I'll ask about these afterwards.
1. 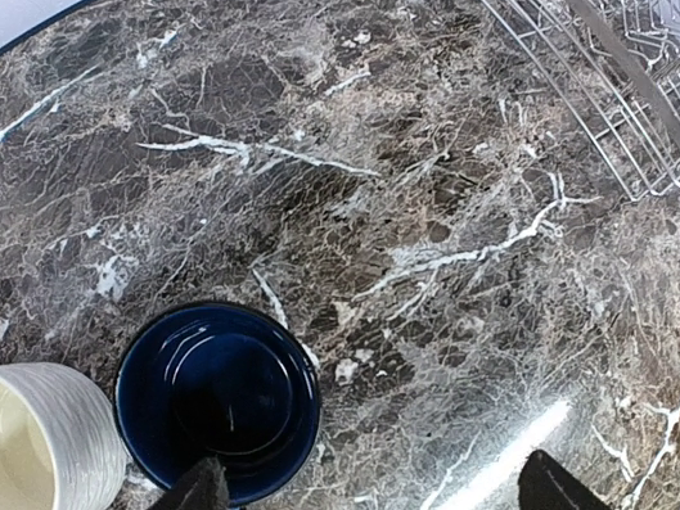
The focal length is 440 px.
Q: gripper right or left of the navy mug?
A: right
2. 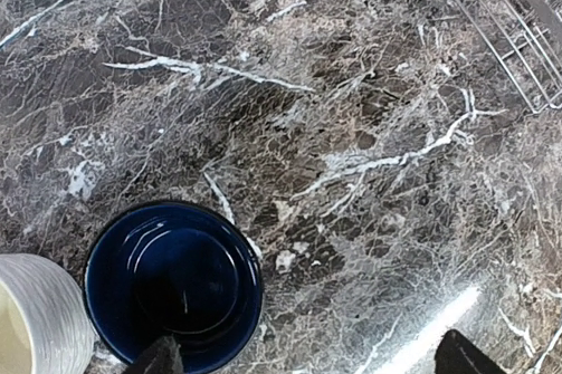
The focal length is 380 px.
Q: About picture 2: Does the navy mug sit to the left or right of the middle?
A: left
